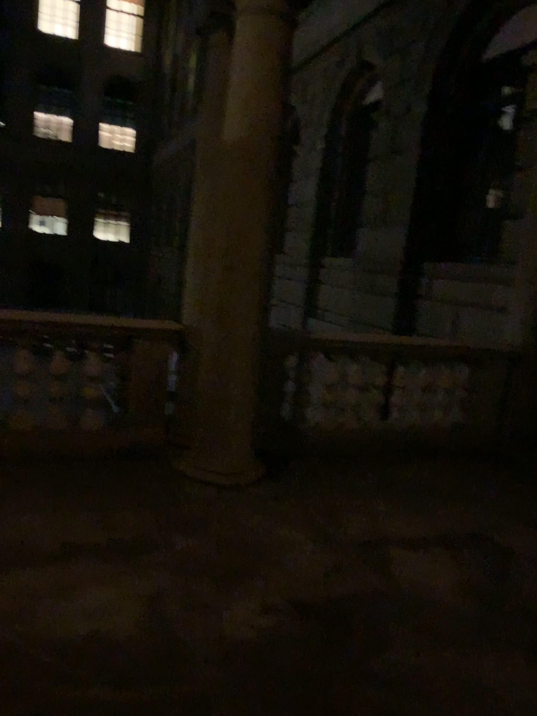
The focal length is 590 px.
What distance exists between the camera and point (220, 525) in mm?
3383

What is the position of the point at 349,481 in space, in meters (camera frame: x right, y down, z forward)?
(0.59, 0.95, 4.28)

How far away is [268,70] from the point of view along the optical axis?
11.3 feet

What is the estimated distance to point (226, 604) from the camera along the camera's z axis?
262cm

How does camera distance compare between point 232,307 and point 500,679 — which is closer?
point 500,679

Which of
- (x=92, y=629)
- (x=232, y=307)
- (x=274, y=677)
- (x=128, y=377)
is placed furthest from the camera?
(x=128, y=377)

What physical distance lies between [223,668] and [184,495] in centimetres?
163

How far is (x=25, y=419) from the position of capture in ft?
13.2

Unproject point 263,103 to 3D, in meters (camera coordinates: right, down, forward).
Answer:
(-0.03, -1.44, 3.46)

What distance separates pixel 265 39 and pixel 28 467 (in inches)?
120

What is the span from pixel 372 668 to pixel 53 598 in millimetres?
1346

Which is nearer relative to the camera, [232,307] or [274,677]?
[274,677]

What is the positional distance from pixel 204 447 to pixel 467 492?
197 centimetres

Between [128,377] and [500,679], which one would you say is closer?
[500,679]

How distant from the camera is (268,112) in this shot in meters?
3.45

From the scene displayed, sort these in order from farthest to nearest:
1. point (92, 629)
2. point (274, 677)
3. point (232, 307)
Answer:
point (232, 307) → point (92, 629) → point (274, 677)

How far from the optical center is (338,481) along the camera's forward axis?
168 inches

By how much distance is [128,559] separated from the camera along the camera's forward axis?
114 inches

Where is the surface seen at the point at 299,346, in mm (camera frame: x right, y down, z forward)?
(246, -26, 4582)

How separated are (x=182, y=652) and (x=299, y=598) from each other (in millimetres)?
654

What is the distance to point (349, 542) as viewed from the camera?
10.9ft

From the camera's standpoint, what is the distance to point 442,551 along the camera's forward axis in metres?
3.35

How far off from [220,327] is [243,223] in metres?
0.64
